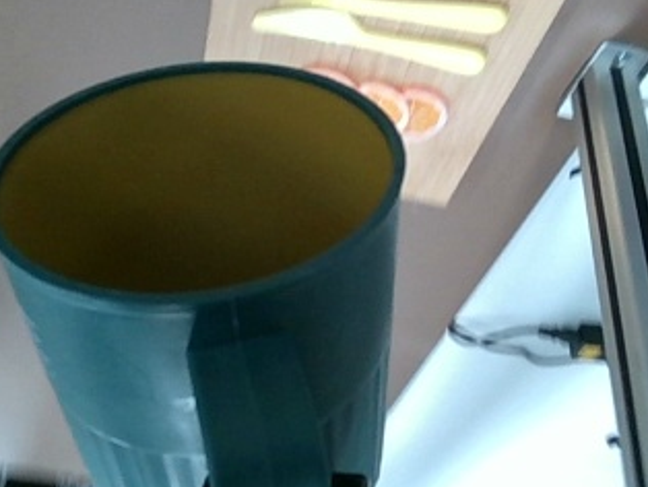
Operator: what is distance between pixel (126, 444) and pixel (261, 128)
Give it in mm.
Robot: 80
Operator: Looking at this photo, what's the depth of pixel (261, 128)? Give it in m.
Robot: 0.194
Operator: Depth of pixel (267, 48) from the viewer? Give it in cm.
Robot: 60.3
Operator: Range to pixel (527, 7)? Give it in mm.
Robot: 555
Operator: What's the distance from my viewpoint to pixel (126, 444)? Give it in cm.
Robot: 15.7
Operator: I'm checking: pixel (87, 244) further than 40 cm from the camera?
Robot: nope
